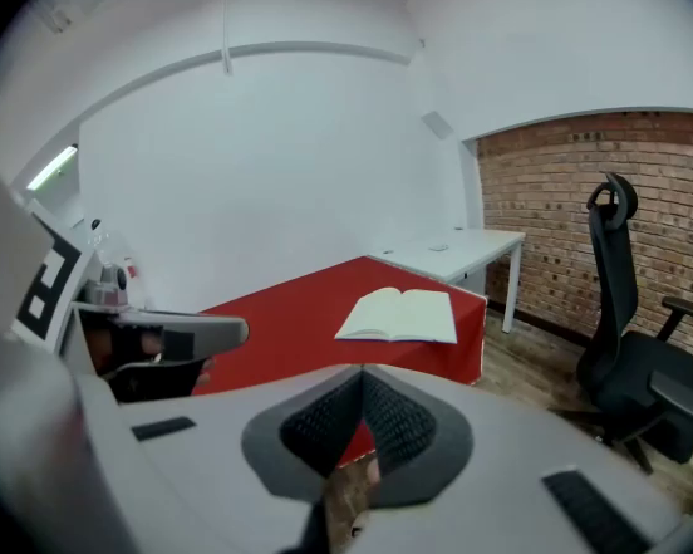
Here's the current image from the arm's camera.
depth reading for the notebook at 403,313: 48.9 cm.
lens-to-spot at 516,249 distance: 93.6 cm.
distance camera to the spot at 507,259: 122.0 cm.
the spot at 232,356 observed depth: 50.1 cm.
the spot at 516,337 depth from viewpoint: 109.2 cm.
